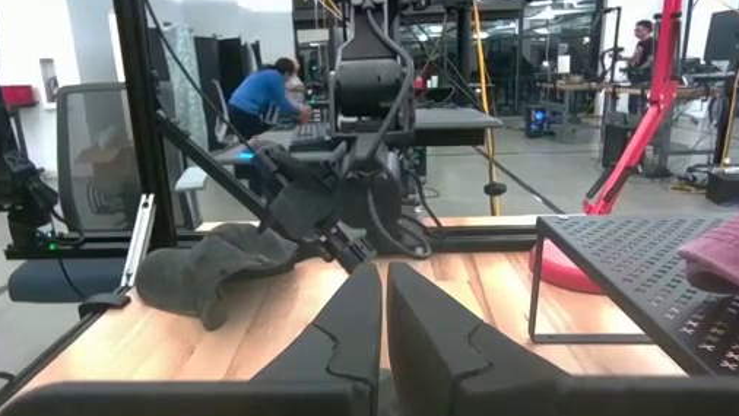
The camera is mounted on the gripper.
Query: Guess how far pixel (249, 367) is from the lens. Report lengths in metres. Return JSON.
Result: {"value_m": 0.473}
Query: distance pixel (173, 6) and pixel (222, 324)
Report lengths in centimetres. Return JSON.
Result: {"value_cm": 490.3}
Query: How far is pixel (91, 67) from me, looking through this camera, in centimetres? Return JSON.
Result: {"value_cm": 449.8}
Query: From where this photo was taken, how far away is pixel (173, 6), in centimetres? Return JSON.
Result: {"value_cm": 457.2}
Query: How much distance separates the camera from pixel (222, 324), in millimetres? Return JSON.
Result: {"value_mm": 552}
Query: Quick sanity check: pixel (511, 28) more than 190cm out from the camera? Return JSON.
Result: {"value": true}
